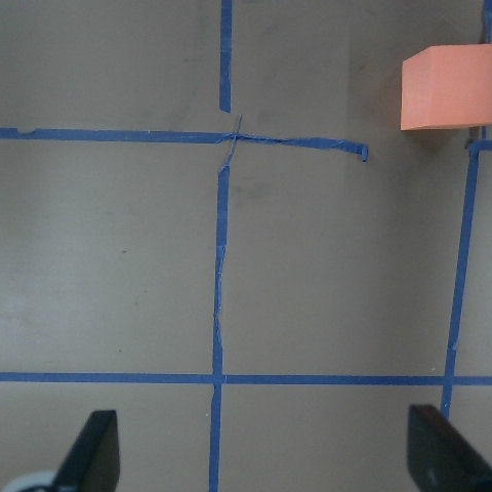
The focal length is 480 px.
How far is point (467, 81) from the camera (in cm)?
37.9
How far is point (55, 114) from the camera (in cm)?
43.2
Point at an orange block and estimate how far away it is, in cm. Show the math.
Position in the image: (451, 82)
Edges: (450, 45), (452, 127)
Apparent size = √((452 - 450)² + (127 - 45)²) = 82 px
True size ≈ 6.4 cm
Depth = focal length · true size / apparent size = 480 · 6.4 / 82 = 37.5 cm
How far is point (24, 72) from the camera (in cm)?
42.5
